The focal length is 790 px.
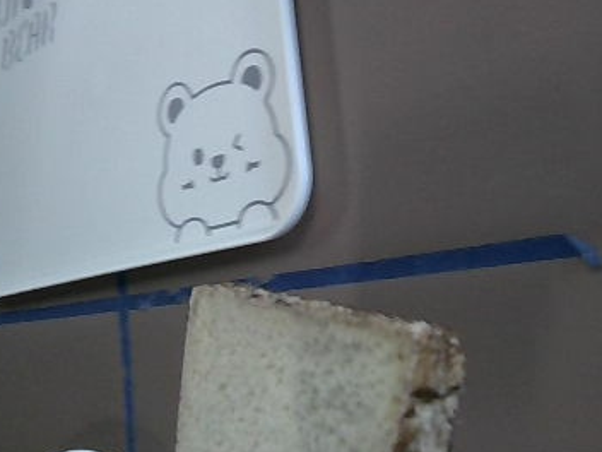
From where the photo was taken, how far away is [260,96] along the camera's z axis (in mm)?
448

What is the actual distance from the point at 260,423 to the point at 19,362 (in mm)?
491

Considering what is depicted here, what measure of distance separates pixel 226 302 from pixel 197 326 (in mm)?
13

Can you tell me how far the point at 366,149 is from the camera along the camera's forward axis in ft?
1.301

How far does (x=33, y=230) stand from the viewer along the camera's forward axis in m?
0.607

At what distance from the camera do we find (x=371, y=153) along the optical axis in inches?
15.52

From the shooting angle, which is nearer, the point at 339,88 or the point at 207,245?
the point at 339,88

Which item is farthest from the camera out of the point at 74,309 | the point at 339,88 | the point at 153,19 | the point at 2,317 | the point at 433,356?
the point at 2,317

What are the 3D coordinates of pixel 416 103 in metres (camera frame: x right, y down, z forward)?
(0.055, -0.058, 0.379)

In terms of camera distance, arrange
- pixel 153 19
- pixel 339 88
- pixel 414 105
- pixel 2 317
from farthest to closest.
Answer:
1. pixel 2 317
2. pixel 153 19
3. pixel 339 88
4. pixel 414 105

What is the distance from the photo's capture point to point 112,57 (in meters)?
0.551

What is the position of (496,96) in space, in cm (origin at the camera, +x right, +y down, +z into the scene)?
(8.7, -5.7, 35.1)

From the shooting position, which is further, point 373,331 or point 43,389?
point 43,389

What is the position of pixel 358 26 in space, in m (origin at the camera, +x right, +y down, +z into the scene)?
(0.029, -0.102, 0.405)

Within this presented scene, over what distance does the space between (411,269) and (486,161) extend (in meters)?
0.062

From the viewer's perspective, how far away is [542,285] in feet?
1.084

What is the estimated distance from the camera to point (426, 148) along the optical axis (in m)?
0.374

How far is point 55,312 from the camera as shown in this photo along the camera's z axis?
57.8cm

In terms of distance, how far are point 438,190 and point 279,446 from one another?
0.732ft

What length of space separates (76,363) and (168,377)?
0.338 ft

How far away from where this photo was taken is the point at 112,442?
0.524m

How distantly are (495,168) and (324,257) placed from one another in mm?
105
